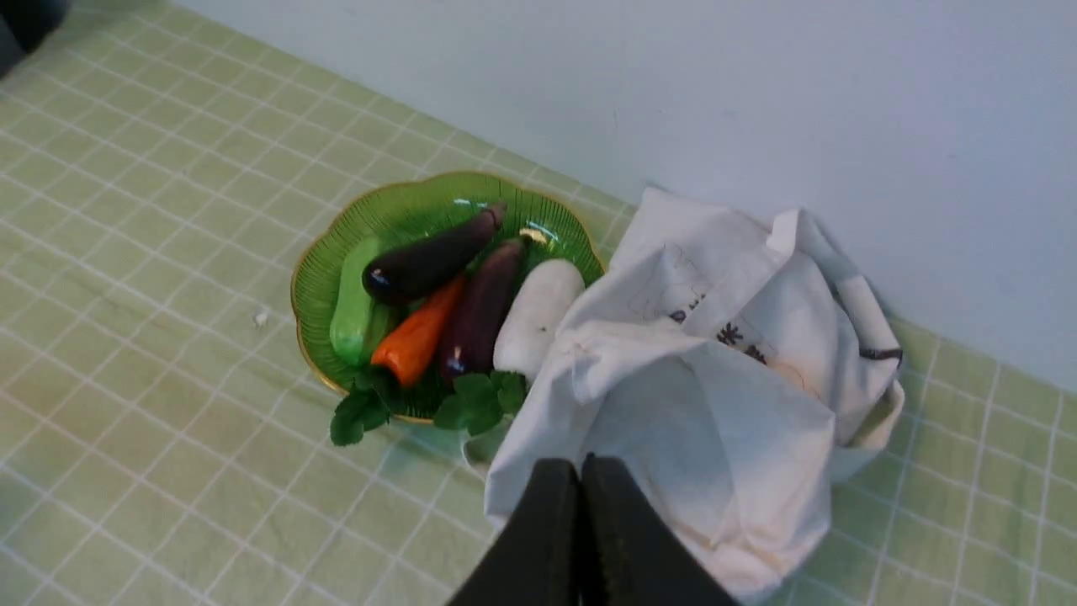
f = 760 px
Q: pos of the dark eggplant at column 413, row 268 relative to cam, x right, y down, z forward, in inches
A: (-3.4, -1.2, 21.0)
